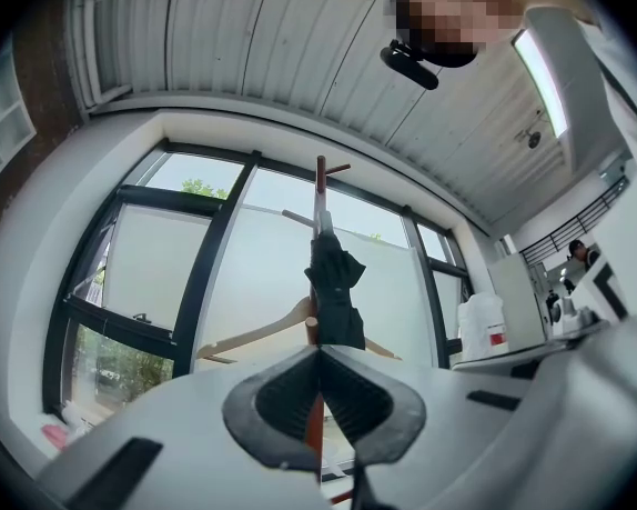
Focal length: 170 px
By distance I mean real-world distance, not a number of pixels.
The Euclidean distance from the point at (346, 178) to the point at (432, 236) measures 1.30 m.
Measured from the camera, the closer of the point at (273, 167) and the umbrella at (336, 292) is the umbrella at (336, 292).
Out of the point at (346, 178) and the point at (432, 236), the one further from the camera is the point at (432, 236).
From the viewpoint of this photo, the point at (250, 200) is 1.18 m away.
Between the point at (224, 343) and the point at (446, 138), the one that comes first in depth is the point at (224, 343).
